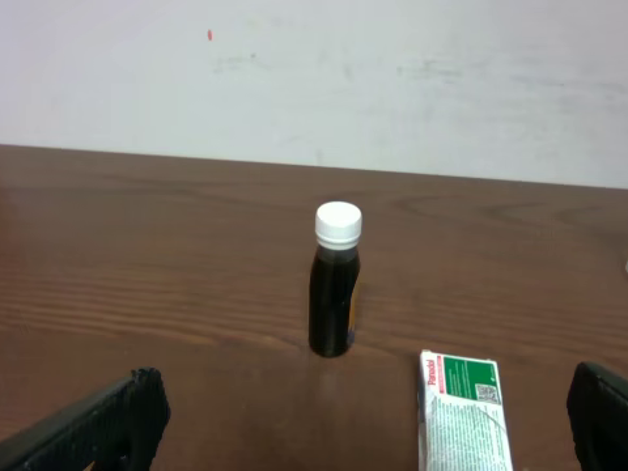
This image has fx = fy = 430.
Subtracting the depth of point column 521, row 359 from that of point column 84, row 212 gives twenty centimetres.
Subtracting the depth of point column 512, row 442 from that of point column 39, row 344 gives eight centimetres.
The straight-line distance between point column 39, row 344 and point column 84, row 212 is twenty-one centimetres.
Seen from the camera, point column 204, row 33 lies at a depth of fifty-five centimetres.
Going straight from point column 512, row 442 to point column 114, row 130 covers sixty-three centimetres.
The real-world distance between point column 304, row 89 and point column 521, row 359 is approximately forty-three centimetres.
The z-distance from the camera to point column 304, row 89 is fifty-seven centimetres.
